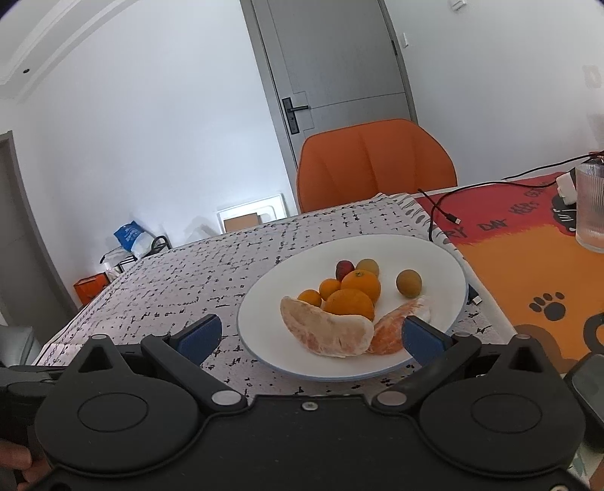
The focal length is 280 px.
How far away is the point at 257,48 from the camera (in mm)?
1389

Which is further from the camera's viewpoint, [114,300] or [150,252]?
[150,252]

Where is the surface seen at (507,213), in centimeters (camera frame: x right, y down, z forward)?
(32.1, -5.9, 37.4)

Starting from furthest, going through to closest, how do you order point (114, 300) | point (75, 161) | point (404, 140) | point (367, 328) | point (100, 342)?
1. point (75, 161)
2. point (404, 140)
3. point (114, 300)
4. point (367, 328)
5. point (100, 342)

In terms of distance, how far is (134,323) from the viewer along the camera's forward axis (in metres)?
0.345

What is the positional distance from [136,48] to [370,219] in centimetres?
211.2

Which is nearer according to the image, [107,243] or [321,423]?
[321,423]

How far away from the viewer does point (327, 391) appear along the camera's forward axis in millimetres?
193

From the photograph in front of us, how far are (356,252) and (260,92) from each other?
1582mm

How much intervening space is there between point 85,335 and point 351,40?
1.857 metres

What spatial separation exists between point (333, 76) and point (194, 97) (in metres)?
0.891

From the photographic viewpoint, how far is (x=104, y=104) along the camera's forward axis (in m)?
1.485

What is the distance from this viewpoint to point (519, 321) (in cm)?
19.4

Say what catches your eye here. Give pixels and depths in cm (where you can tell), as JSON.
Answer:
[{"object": "orange chair", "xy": [378, 162], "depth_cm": 81.2}, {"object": "white plate", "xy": [449, 272], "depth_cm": 22.7}, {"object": "large pale peeled wedge", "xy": [328, 332], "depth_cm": 20.3}, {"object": "ribbed glass", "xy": [591, 206]}, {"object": "orange segment", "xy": [393, 332], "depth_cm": 19.8}]

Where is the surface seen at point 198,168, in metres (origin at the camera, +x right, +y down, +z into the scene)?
(-0.741, -0.544, 1.723)

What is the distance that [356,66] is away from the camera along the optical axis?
4.721ft

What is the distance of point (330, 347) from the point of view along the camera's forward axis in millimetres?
206

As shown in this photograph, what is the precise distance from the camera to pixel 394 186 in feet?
2.651
